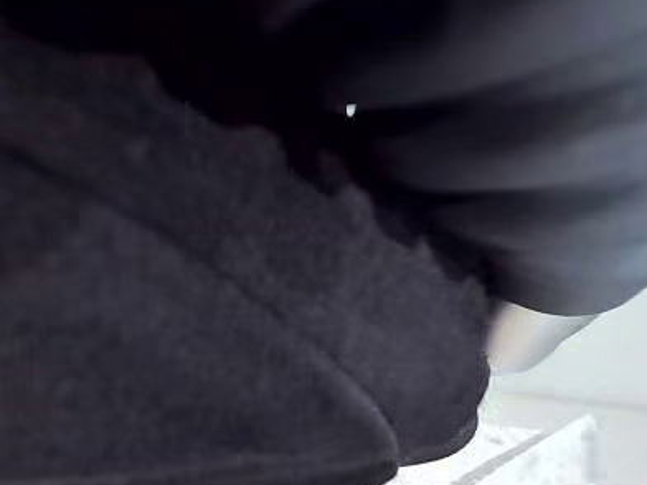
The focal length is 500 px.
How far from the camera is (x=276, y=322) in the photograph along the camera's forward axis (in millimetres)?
73

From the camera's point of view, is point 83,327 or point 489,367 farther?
point 489,367

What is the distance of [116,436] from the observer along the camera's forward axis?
63mm

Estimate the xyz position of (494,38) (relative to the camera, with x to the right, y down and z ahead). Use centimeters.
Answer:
(1.7, -2.1, 5.6)

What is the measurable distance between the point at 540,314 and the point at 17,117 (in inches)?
3.34

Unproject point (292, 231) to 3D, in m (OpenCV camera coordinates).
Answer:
(-0.005, -0.001, 0.076)

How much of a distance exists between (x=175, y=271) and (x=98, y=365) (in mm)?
16

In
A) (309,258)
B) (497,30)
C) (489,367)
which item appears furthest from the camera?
(489,367)

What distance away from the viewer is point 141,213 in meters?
0.065

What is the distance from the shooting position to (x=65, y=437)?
0.059 m

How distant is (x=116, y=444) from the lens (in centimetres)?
6.3

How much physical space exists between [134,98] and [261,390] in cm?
4.3

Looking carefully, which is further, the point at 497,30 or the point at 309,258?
the point at 309,258

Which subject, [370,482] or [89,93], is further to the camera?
[370,482]

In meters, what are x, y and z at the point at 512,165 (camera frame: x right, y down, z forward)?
(0.024, -0.010, 0.068)

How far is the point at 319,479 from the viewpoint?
0.258 ft

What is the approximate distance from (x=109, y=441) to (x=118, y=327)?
1.5 centimetres

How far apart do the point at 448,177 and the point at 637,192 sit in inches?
0.92

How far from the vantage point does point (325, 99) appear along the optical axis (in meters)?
0.074

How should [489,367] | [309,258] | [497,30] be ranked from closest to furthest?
[497,30] → [309,258] → [489,367]

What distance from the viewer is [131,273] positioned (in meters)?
0.064

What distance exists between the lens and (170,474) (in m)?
0.067
